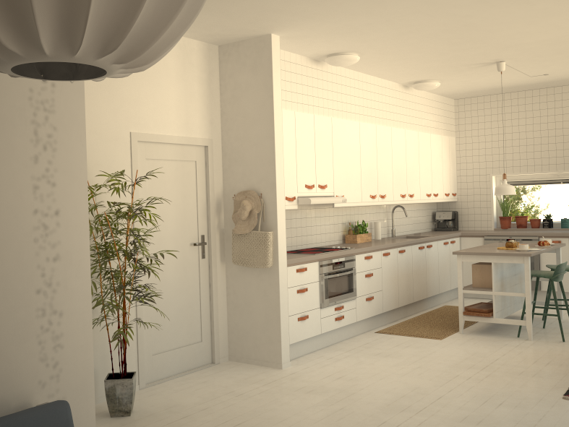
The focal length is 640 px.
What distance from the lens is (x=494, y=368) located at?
5.41 m

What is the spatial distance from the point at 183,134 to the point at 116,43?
4.59 metres

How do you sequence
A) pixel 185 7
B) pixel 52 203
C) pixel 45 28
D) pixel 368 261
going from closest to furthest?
pixel 45 28, pixel 185 7, pixel 52 203, pixel 368 261

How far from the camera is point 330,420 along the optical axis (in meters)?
4.25

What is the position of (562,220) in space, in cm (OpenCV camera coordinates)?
(380, 10, 889)

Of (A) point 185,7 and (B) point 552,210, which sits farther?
(B) point 552,210

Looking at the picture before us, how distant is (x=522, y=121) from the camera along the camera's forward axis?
9138 millimetres

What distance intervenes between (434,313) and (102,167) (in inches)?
189

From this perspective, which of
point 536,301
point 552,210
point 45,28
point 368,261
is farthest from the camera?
point 552,210

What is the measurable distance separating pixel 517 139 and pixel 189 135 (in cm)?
553

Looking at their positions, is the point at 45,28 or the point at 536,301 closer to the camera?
the point at 45,28

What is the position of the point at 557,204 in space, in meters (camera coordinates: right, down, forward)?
(3.80, -0.12, 9.08)

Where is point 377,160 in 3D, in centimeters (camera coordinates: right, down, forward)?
(111, -64, 765)

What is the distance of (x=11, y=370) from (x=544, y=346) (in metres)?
5.22

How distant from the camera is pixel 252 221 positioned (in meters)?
5.59

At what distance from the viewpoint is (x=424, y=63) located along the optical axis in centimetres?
702

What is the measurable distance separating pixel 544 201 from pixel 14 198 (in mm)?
8299

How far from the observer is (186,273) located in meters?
5.54

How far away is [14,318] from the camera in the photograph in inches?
90.4

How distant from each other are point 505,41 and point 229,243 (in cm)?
324

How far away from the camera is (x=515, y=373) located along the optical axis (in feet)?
17.2

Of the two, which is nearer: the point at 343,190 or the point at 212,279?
the point at 212,279

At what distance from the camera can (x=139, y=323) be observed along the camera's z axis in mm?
5029
